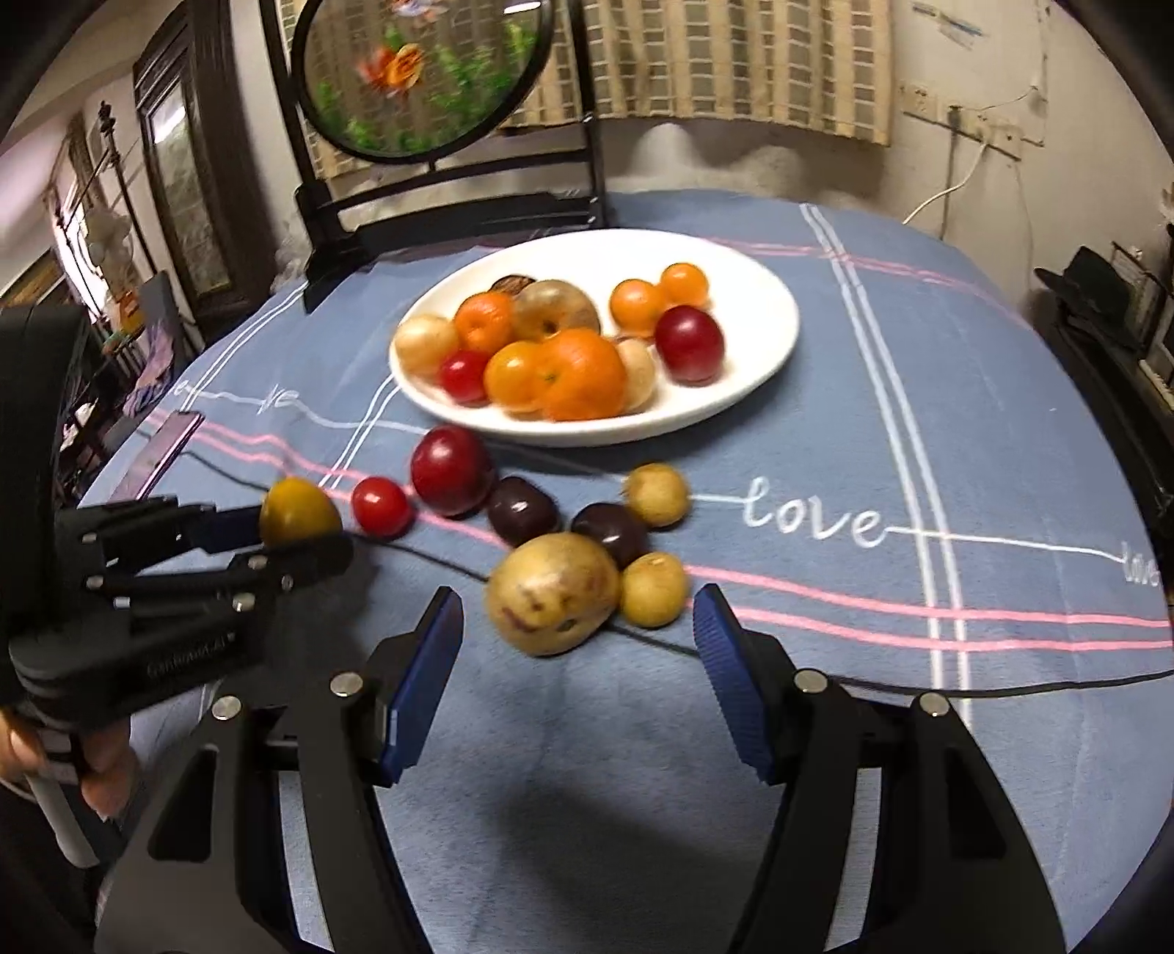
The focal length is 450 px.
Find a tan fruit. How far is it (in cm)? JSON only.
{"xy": [425, 339], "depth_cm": 23.1}
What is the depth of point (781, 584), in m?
0.16
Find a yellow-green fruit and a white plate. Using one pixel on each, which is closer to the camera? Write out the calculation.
Yellow-green fruit: at (654, 597), depth ~ 14.7 cm
White plate: at (756, 312), depth ~ 25.9 cm
Depths: 14.7 < 25.9
Answer: yellow-green fruit
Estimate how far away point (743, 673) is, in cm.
8.1
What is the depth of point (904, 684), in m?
0.12
